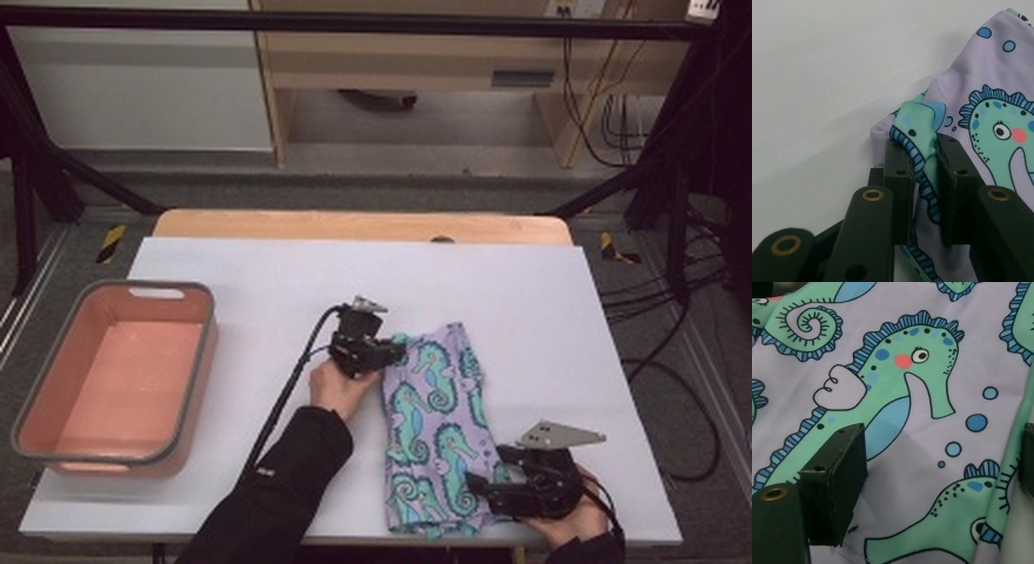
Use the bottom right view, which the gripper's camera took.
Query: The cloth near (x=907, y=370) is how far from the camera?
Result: 128 millimetres.
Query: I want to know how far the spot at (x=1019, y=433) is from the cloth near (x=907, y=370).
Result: 63 millimetres.
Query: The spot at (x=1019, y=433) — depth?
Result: 87 millimetres.
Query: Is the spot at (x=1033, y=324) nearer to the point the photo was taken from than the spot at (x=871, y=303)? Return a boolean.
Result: True
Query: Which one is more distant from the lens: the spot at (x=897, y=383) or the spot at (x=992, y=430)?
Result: The spot at (x=897, y=383).
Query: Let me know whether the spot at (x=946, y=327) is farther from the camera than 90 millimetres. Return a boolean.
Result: True
